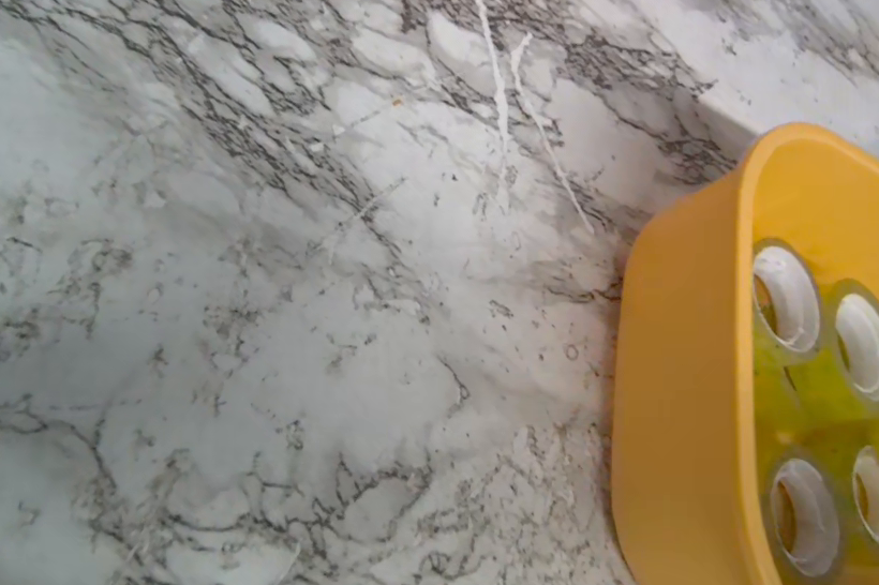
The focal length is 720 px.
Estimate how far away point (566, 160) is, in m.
0.267
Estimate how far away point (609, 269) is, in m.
0.262
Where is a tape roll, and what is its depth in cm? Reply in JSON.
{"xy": [850, 383], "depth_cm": 24.8}
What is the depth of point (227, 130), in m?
0.209
